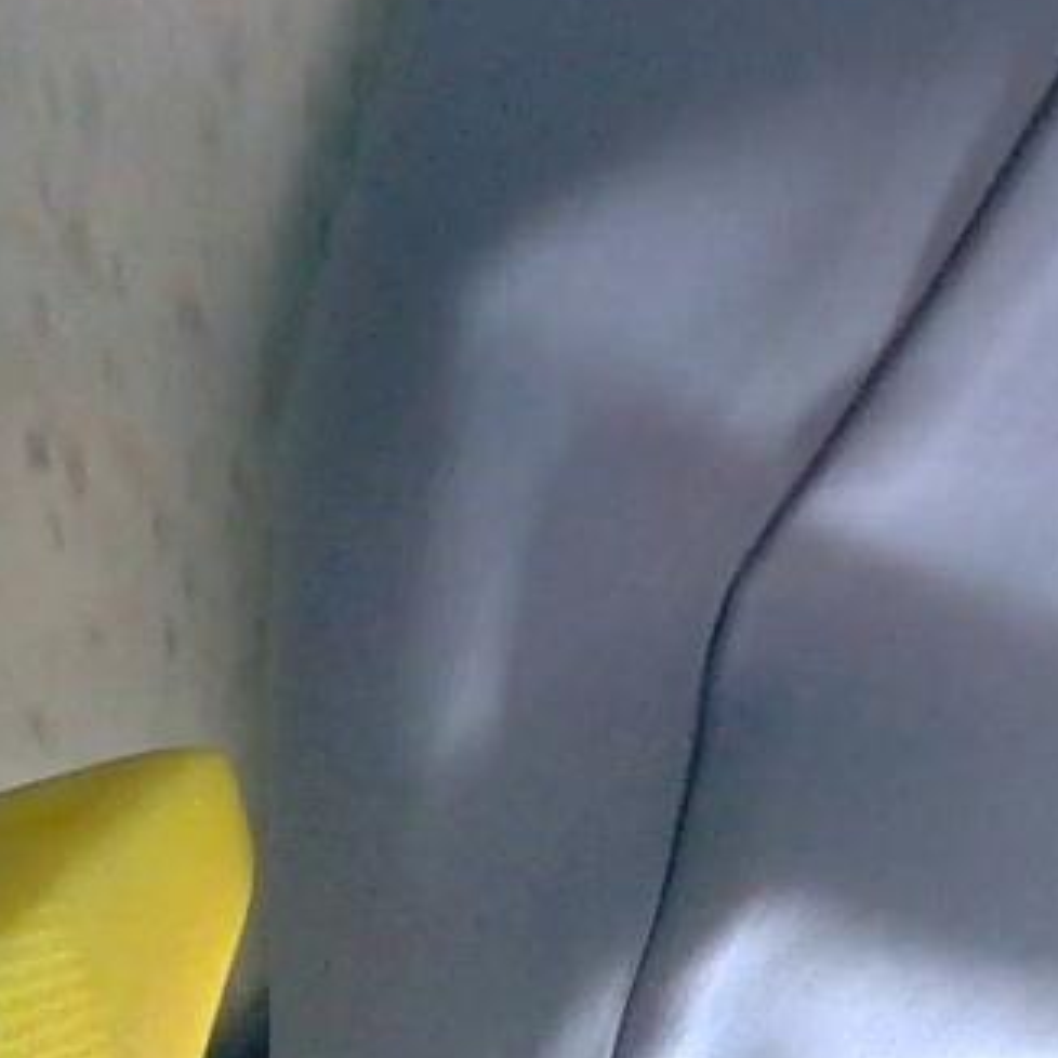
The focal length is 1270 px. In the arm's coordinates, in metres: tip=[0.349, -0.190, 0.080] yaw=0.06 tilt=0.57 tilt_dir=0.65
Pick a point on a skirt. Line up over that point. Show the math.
Skirt: at (1040, 400)
Going straight down, the gripper lands at: (525, 619)
Offset right in the picture ≈ 0.057 m
Offset up in the picture ≈ 0.021 m
Picture right, in the arm's axes = (cos(yaw), sin(yaw)) = (cos(0.06), sin(0.06)) = (0.998, 0.060)
Picture up, in the arm's axes = (-sin(yaw), cos(yaw)) = (-0.060, 0.998)
Move = offset right × picture right + offset up × picture up = 0.057 × (0.998, 0.060) + 0.021 × (-0.060, 0.998) = (0.056, 0.024) m
Goal = tip + move = (0.349, -0.190) + (0.056, 0.024) = (0.405, -0.166) m
Distance to move = √(0.056² + 0.024²) = 0.061 m
Lined up to begin with (within 0.02 m)? 0.061 ≥ 0.02, so no
